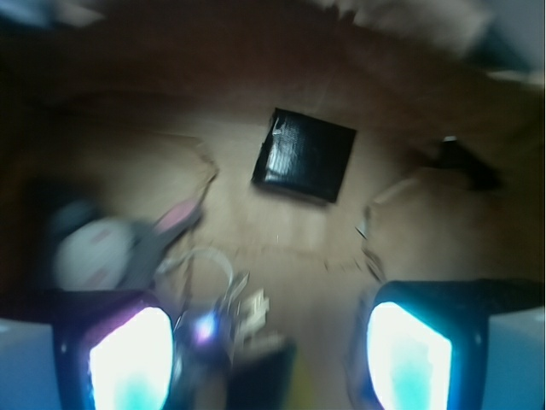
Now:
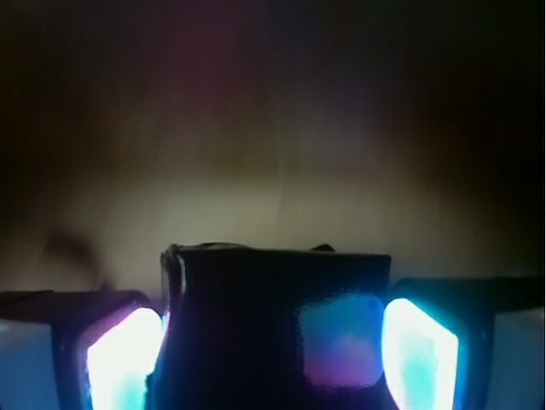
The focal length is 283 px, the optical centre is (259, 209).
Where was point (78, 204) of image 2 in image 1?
[200, 125]
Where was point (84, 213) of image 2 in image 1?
[203, 130]
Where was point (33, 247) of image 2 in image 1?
[171, 146]
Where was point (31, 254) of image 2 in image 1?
[169, 150]
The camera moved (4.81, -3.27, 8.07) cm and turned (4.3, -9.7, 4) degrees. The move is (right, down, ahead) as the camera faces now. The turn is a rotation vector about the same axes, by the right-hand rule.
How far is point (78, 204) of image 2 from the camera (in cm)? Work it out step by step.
Same point in image 1: (200, 125)
Lens distortion: too large to triangulate
Depth by eye ~ 8.6 cm
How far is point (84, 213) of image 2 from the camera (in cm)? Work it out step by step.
Same point in image 1: (203, 130)
Lens distortion: small
Without the rotation = (203, 130) rotated by (-4.3, 9.7, -4) degrees = (248, 156)
Disparity in x = 248 - 84 = 164 px
Pixels from centre = 248 - 259 = -11 px
Depth = (focal length * move right - pixels from centre * move ahead) / disparity = (283 * 4.81 - (-11) * 8.07) / 164 = (1361.23 - (-88.77)) / 164 = 1450 / 164 = 8.8 cm
